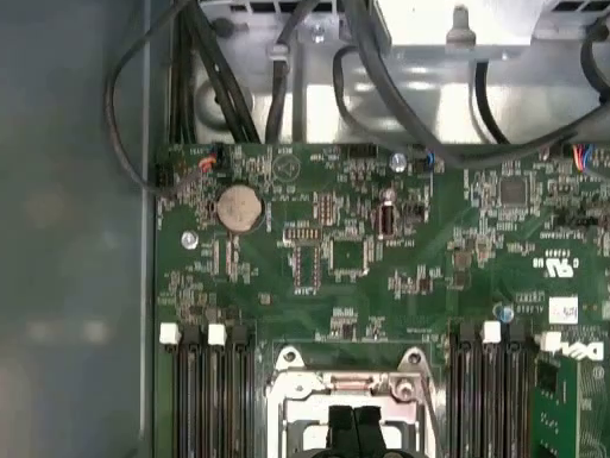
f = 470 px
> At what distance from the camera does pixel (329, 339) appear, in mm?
211
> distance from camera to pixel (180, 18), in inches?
9.2
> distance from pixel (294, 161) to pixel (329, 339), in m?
0.082
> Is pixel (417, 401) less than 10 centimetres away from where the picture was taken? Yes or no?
No
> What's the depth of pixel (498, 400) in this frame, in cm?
20.0
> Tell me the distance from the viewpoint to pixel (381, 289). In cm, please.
21.0
